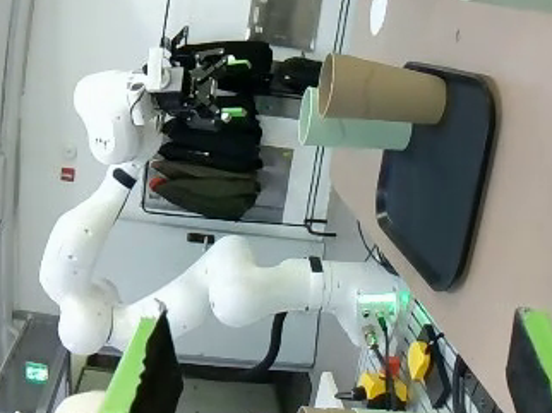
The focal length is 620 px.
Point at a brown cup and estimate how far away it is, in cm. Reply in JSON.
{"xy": [360, 89], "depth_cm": 76.9}
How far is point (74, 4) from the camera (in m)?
4.24
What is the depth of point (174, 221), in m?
4.59
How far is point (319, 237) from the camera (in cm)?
484.4
